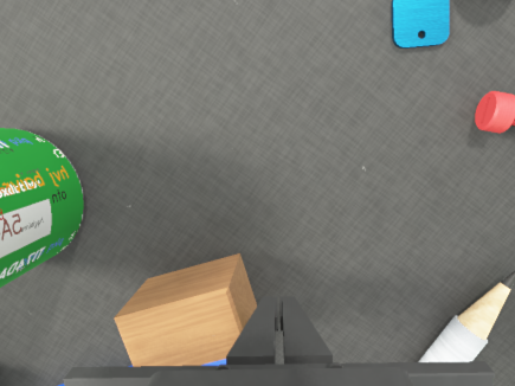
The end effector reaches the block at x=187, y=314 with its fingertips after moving 1.6 in to the left, 0.1 in down and 0.3 in back.
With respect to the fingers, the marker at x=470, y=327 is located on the right.
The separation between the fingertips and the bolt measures 5.4 in.
